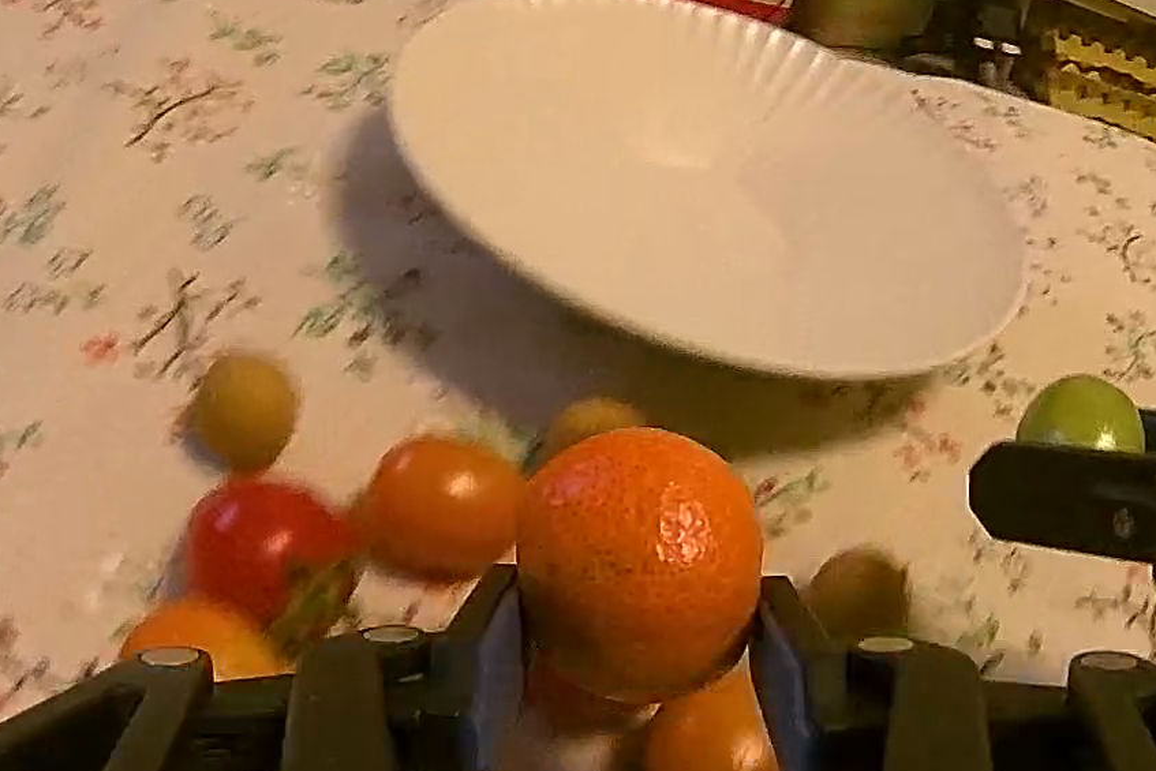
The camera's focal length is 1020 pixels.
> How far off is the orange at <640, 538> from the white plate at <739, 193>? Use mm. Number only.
243
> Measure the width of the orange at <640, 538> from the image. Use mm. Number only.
34
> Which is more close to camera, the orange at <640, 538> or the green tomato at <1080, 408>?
orange
